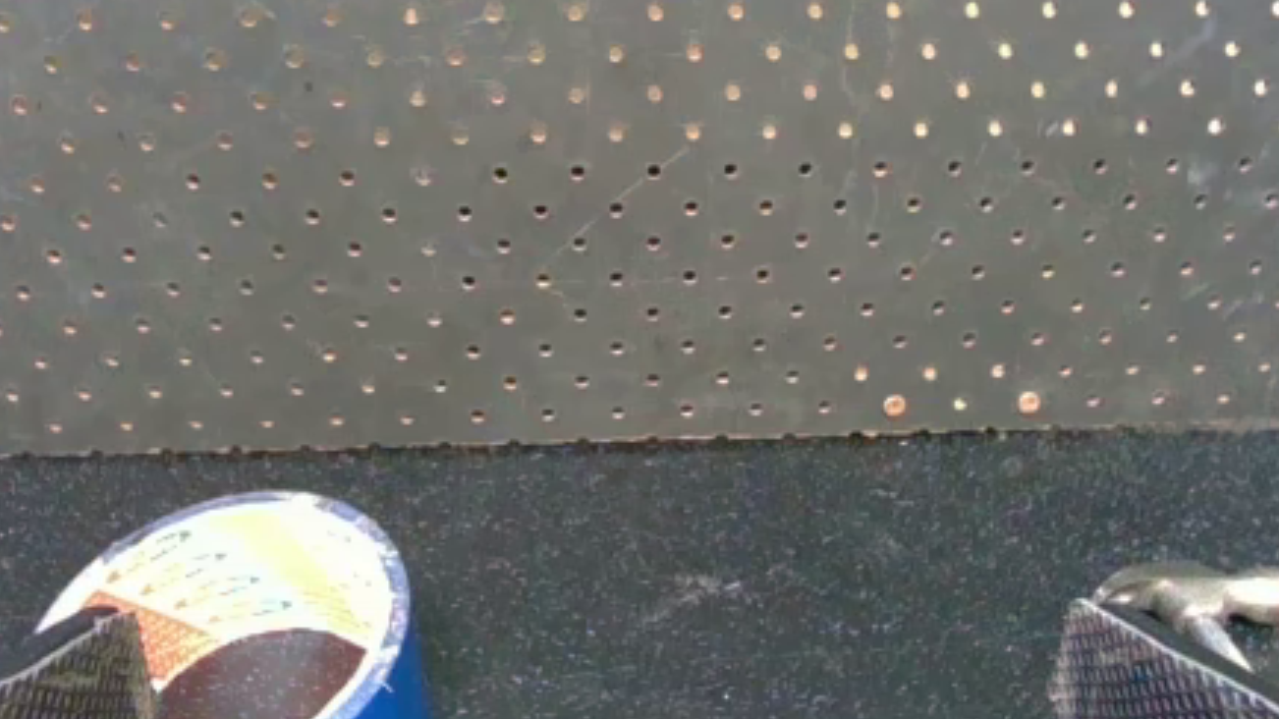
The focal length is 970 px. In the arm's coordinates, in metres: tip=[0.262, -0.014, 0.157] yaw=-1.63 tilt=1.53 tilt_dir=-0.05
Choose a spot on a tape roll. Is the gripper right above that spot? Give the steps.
Tape roll: pixel (243, 652)
Spot straight below the gripper: below the picture
Gap right in the picture: about -0.110 m
Gap up in the picture: about 0.123 m
Picture right, in the arm's axes = (cos(yaw), sin(yaw)) = (cos(-1.63), sin(-1.63)) = (-0.059, -0.998)
Picture up, in the arm's axes = (-sin(yaw), cos(yaw)) = (0.998, -0.059)
Move = gap right * picture right + gap up * picture up = -0.110 * (-0.059, -0.998) + 0.123 * (0.998, -0.059) = (0.129, 0.103) m
New position = tip + move = (0.262, -0.014) + (0.129, 0.103) = (0.391, 0.089) m
Length of the move = sqrt(0.129^2 + 0.103^2) = 0.165 m
Lined up (within 0.02 m)? 0.165 >= 0.02, so no
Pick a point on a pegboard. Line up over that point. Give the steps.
Pegboard: pixel (611, 110)
Spot straight below the gripper: below the picture
Gap right in the picture: about -0.004 m
Gap up in the picture: about 0.239 m
Picture right, in the arm's axes = (cos(yaw), sin(yaw)) = (cos(-1.63), sin(-1.63)) = (-0.059, -0.998)
Picture up, in the arm's axes = (-sin(yaw), cos(yaw)) = (0.998, -0.059)
Move = gap right * picture right + gap up * picture up = -0.004 * (-0.059, -0.998) + 0.239 * (0.998, -0.059) = (0.239, -0.010) m
New position = tip + move = (0.262, -0.014) + (0.239, -0.010) = (0.501, -0.024) m
Length of the move = sqrt(0.239^2 + (-0.010)^2) = 0.239 m
Lined up to begin with (within 0.02 m)? 0.239 >= 0.02, so no
